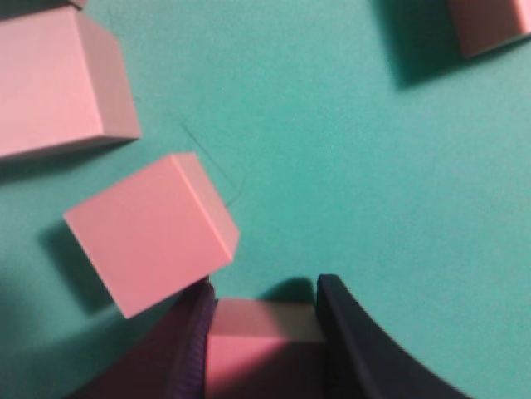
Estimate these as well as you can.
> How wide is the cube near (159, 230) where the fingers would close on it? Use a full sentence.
The cube near (159, 230) is roughly 4 centimeters across.
